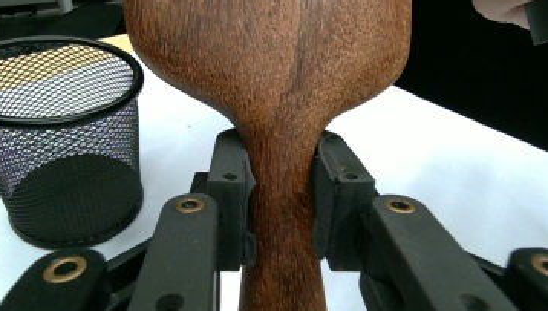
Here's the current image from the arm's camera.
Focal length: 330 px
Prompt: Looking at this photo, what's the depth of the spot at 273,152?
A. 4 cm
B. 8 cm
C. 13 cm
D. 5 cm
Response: B

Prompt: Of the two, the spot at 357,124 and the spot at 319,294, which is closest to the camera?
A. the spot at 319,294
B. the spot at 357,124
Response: A

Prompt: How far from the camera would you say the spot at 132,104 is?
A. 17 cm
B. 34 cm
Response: A

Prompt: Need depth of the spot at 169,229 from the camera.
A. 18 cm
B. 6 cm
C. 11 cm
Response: B

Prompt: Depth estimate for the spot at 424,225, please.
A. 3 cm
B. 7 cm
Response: B

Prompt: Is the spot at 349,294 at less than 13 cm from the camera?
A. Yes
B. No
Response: B

